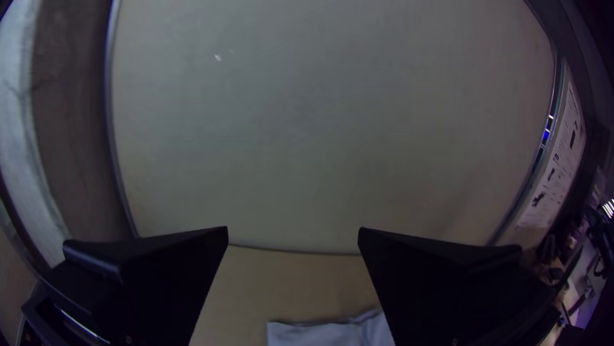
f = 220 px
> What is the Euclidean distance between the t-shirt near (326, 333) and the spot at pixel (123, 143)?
About 25.4 in apart.
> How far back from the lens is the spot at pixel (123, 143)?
Close to 16.4 in.
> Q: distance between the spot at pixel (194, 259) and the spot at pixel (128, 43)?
approx 19.9 in
